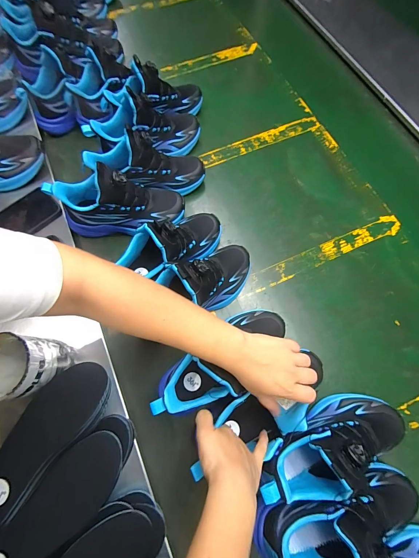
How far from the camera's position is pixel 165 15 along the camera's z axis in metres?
0.791

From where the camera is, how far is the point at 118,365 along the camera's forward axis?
47.2cm

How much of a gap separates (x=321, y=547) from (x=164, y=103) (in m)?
0.793

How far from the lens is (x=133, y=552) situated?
0.375 meters

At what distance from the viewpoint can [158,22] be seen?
2.609 ft

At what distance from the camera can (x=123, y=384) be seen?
18.38 inches

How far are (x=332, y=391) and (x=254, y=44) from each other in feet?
2.876

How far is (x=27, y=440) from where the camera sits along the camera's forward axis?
40.8cm

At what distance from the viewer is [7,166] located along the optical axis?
0.505 meters

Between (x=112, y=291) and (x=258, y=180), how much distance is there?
0.445m

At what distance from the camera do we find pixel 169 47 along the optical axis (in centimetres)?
83.6

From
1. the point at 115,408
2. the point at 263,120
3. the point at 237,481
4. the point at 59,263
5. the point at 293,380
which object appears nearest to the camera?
the point at 59,263

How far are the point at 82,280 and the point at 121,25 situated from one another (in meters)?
0.934

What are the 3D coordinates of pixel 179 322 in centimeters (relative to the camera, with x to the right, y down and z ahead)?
(-3.3, 4.4, 28.7)

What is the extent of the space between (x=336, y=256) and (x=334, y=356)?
0.617 ft

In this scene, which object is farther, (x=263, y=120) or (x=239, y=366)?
(x=263, y=120)

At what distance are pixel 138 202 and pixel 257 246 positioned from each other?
0.789 feet

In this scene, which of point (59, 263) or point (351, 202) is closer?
point (59, 263)

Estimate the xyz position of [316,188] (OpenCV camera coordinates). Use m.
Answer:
(0.228, -0.199, 0.593)

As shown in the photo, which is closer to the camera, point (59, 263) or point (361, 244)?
point (59, 263)

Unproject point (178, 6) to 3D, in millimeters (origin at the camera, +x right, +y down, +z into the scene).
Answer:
(-97, -824, 784)

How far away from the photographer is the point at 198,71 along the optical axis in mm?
699

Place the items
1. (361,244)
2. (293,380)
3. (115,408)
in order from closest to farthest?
(293,380)
(115,408)
(361,244)
